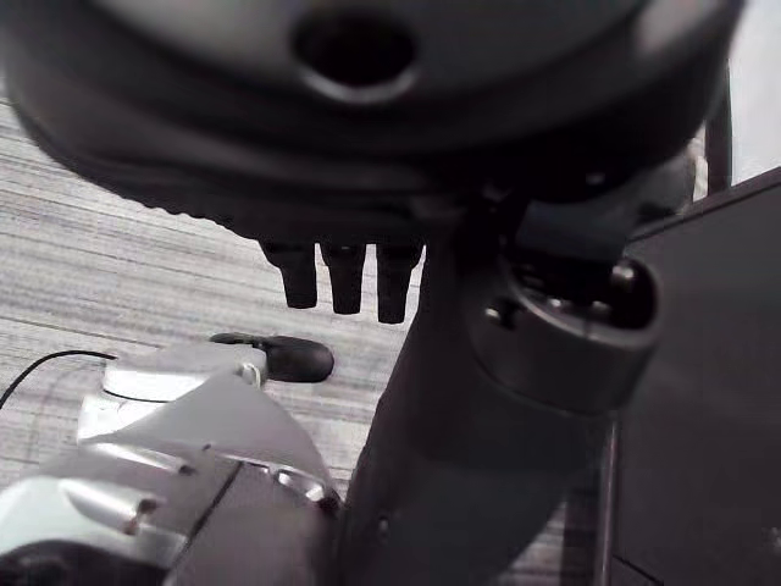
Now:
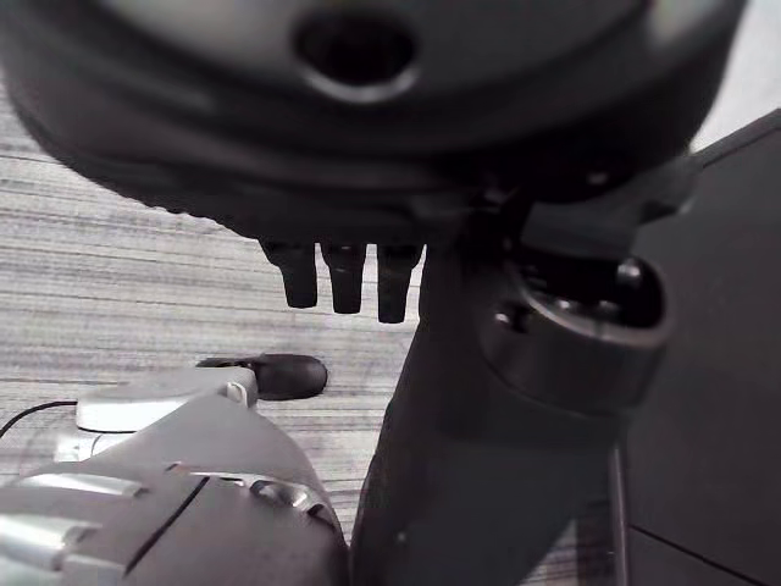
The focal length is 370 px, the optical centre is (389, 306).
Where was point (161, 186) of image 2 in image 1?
on the gripper
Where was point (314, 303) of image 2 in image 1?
on the gripper
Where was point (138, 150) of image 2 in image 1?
on the gripper
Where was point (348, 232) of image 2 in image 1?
on the gripper
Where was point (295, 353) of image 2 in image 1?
moved
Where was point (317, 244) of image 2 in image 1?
on the gripper
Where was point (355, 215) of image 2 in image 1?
on the gripper
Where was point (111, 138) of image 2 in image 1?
on the gripper
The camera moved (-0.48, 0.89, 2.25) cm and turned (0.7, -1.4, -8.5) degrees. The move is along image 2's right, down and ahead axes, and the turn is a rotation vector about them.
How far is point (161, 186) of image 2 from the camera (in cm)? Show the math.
Same point in image 1: it moves with the camera, so can't triangulate
Estimated depth: about 5.0 cm
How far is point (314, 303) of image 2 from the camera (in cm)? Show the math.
Same point in image 1: it moves with the camera, so can't triangulate
Estimated depth: about 6.0 cm
